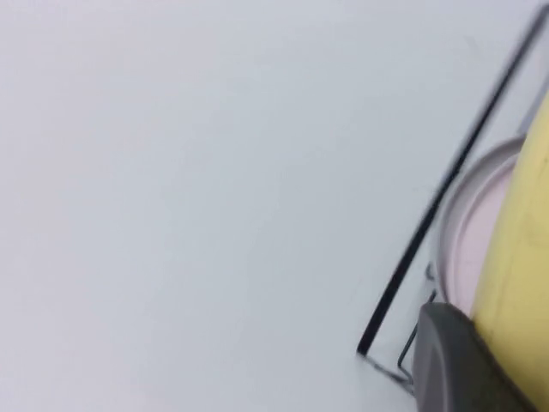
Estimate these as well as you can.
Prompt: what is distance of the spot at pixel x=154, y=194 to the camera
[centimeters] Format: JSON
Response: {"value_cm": 47.1}

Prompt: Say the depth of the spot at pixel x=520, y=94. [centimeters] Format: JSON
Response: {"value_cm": 59.0}

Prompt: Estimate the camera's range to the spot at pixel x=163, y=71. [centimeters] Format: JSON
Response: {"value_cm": 46.5}

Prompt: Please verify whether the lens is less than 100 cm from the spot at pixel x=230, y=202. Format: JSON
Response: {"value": true}

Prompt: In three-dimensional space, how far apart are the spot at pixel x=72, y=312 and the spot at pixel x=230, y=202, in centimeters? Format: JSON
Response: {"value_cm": 17.0}

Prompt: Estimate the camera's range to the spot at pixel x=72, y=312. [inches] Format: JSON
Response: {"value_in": 18.0}

